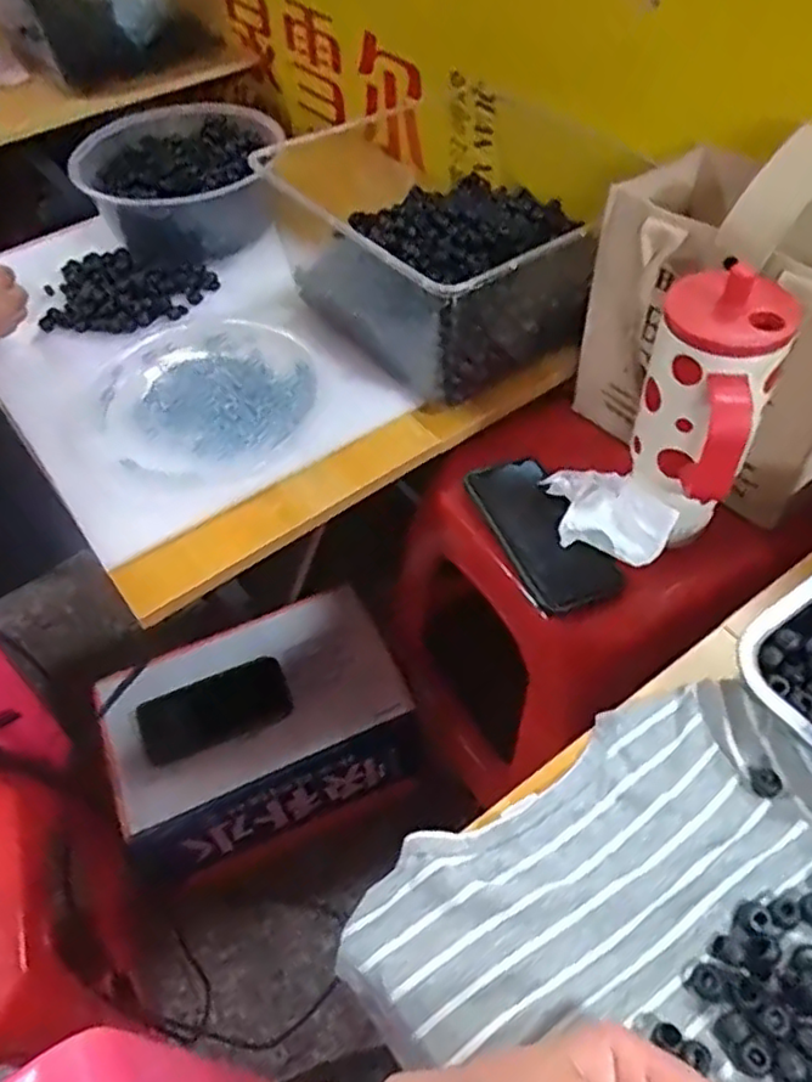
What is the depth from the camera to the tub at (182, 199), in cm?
88.2
